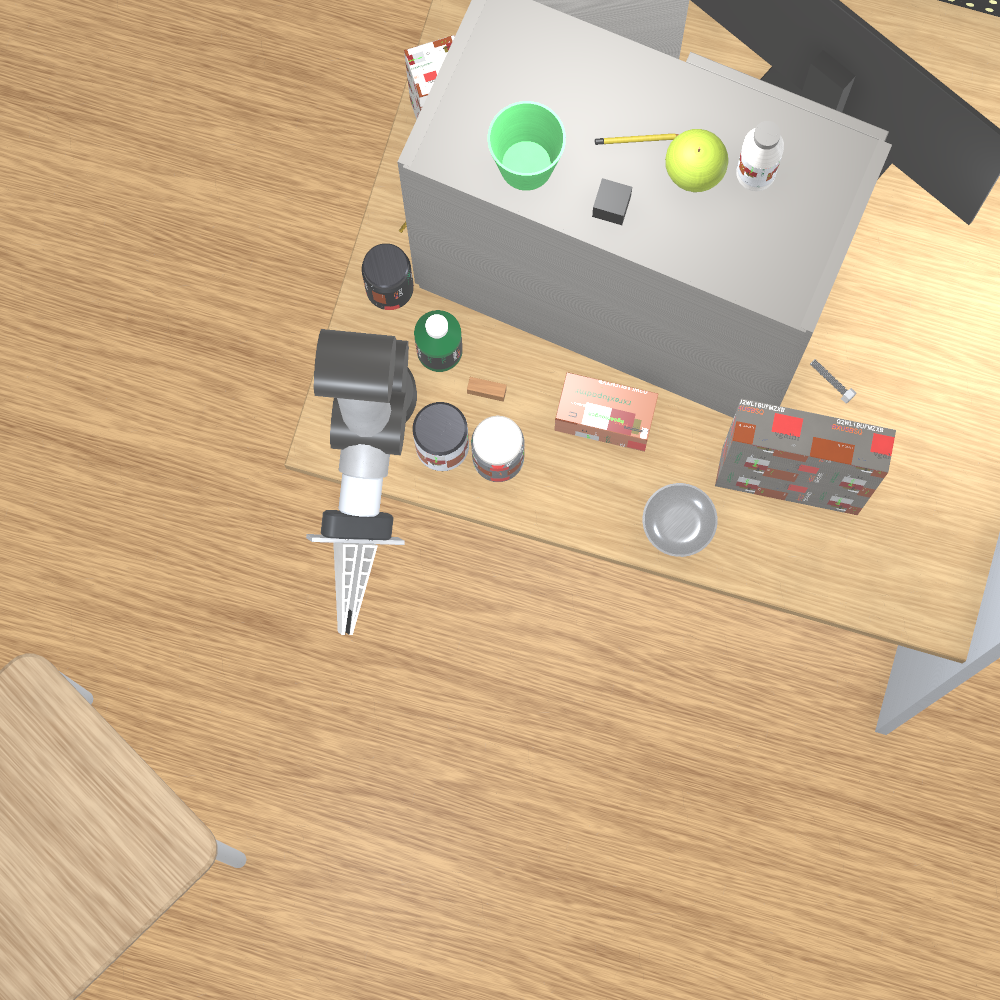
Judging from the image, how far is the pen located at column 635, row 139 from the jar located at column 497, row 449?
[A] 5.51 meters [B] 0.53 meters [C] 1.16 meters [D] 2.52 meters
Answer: [B] 0.53 meters
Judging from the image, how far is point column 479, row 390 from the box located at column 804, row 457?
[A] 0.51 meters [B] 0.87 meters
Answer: [A] 0.51 meters
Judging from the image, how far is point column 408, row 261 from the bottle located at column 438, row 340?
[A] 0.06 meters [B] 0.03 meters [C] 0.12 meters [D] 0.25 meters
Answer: [C] 0.12 meters
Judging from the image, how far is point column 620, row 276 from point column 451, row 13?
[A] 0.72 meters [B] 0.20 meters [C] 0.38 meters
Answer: [A] 0.72 meters
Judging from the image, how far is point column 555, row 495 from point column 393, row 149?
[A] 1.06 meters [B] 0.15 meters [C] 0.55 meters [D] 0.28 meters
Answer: [C] 0.55 meters
